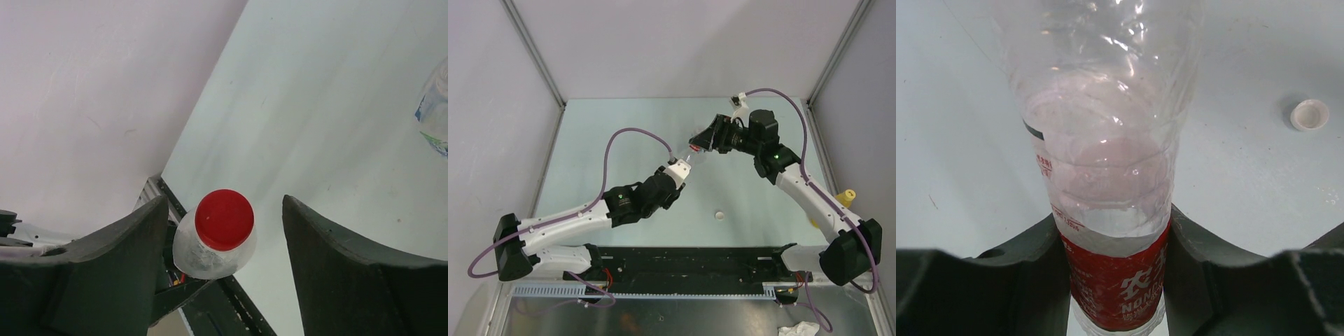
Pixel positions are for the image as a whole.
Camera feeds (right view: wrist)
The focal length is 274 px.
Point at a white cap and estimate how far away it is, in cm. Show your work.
Pixel: (1309, 113)
Opposite edges: (1309, 99), (1309, 129)
Size in the image = 129 − 99 = 30 px
Real size ≈ 3.2 cm
Distance from the camera = focal length × real size ÷ size in the image = 274 × 3.2 ÷ 30 = 29.2 cm
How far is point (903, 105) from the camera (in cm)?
41.4
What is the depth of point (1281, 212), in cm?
28.5
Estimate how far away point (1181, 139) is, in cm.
31.4
